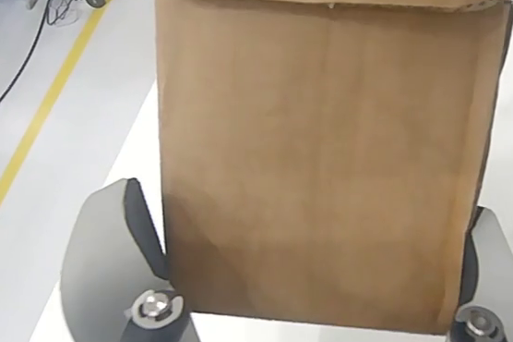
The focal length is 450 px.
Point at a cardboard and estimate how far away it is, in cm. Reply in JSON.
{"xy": [330, 60], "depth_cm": 10.0}
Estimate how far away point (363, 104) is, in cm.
10.3
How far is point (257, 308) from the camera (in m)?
0.117
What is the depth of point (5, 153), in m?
1.744
